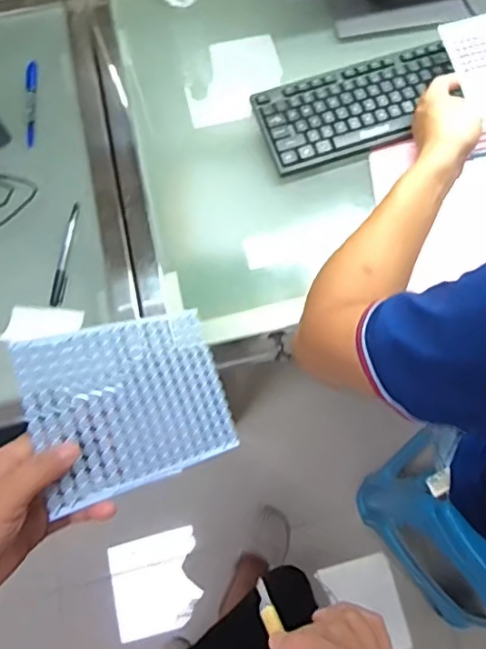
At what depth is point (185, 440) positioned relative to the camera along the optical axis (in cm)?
44.3

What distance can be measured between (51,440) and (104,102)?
53.1 centimetres

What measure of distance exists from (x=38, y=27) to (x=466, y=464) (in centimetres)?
85.8

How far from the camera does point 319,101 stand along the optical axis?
71.9 centimetres

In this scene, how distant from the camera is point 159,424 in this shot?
1.427ft

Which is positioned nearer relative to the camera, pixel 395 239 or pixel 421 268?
pixel 395 239

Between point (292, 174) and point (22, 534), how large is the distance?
50.6 centimetres

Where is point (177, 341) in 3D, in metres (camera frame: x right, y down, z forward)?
(-0.053, 0.013, 0.467)

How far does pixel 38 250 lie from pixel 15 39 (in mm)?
318

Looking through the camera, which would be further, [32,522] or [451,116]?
[451,116]

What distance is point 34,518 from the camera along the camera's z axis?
1.262ft

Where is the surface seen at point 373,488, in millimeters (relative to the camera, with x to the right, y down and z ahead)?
(292, 361, 1277)

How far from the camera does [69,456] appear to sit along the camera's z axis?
384 mm

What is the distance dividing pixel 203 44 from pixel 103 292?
49.6 cm

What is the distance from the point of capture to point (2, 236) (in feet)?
2.292

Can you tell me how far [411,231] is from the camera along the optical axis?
615mm

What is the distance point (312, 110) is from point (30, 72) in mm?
391

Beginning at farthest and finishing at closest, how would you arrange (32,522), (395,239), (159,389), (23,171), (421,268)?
(23,171)
(421,268)
(395,239)
(159,389)
(32,522)

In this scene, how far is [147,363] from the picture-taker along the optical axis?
44.5 cm

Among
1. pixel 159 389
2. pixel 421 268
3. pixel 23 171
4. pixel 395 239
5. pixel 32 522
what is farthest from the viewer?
pixel 23 171

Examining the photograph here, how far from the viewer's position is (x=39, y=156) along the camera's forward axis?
0.743 metres

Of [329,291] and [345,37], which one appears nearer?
[329,291]

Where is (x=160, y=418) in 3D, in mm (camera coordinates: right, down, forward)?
(-61, 70, 437)
